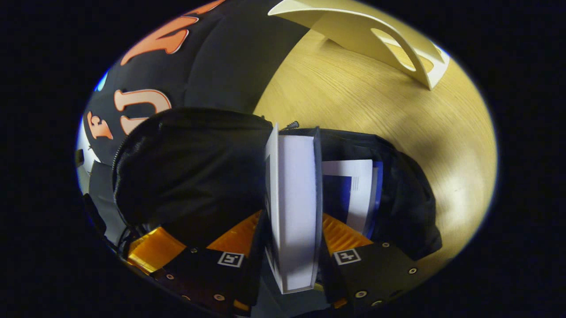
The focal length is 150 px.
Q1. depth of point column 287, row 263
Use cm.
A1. 8.2 centimeters

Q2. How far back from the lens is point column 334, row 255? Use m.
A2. 0.061 meters

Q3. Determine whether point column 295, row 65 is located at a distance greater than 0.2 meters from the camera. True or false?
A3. true

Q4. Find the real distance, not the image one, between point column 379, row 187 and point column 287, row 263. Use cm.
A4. 14.3 centimeters

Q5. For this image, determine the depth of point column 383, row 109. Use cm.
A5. 15.2 centimeters

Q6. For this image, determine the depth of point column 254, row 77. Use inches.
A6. 17.5 inches

